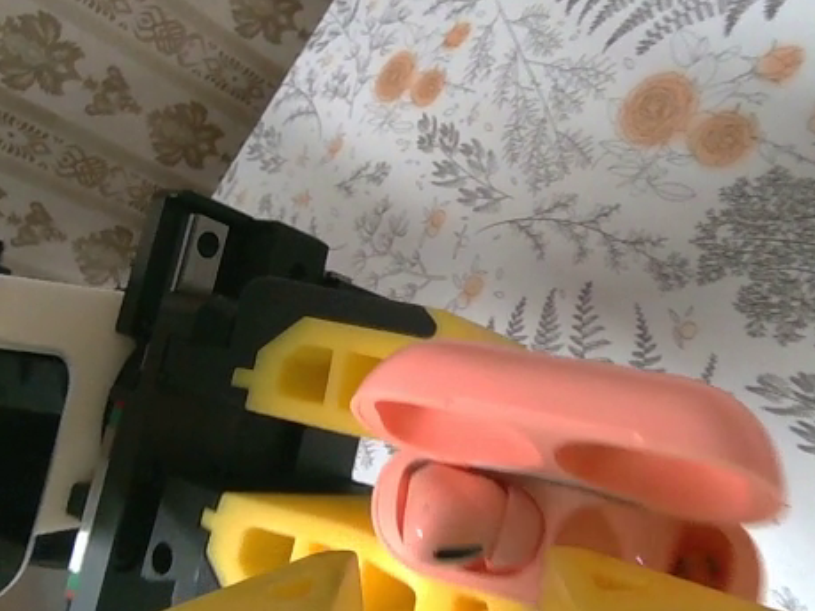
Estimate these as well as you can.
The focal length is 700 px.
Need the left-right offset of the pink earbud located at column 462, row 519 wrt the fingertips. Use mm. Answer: Right: 2 millimeters.
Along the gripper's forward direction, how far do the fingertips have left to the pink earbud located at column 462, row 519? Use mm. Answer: About 11 millimeters.
